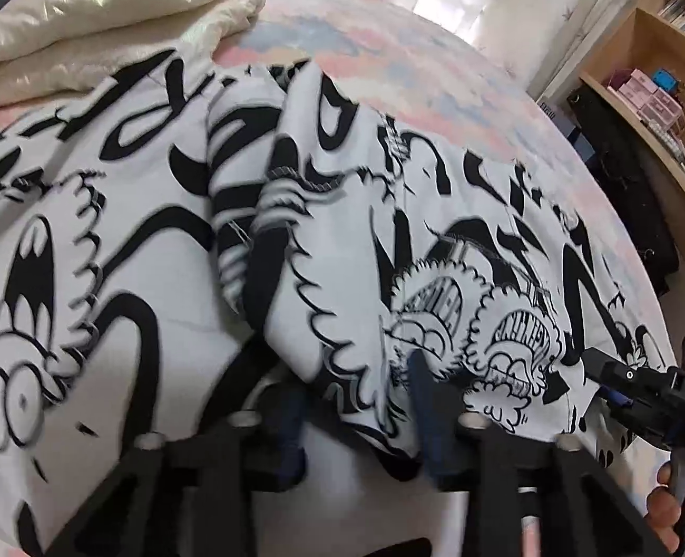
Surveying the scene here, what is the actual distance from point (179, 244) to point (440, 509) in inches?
6.94

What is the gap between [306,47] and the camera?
32.7 centimetres

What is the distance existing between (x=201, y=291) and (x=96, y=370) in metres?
0.059

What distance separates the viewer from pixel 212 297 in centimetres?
13.2

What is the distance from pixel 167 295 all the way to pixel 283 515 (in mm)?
102

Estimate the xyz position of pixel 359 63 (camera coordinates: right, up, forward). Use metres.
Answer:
(0.019, 0.279, 0.354)

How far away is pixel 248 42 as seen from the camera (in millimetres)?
286

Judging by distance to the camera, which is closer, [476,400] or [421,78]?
[476,400]

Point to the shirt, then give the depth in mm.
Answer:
(120, 194), 136 mm

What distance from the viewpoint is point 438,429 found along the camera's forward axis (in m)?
0.078

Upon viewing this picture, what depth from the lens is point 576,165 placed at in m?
0.589

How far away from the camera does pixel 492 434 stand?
70 mm

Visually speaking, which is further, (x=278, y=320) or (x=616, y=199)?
(x=616, y=199)

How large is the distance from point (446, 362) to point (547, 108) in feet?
4.585

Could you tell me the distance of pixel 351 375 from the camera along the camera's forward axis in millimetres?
102

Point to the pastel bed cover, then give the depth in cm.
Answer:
[409,41], 52.1 cm

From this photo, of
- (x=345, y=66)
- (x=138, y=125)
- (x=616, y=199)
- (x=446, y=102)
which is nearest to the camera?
(x=138, y=125)

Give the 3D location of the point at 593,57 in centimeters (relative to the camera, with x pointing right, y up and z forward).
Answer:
(97.3, 87.1, 75.3)

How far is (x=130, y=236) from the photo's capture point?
0.426 feet
